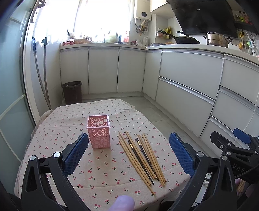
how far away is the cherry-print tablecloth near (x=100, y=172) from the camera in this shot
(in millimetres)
247 mm.
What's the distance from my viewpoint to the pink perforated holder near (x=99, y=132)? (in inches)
11.8 in.
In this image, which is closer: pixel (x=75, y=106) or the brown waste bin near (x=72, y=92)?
Pixel (x=75, y=106).
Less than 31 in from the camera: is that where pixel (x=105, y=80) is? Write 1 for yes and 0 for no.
0
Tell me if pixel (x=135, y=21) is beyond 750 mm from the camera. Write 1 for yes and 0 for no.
1
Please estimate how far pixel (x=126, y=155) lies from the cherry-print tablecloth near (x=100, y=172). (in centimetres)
10.9 cm.
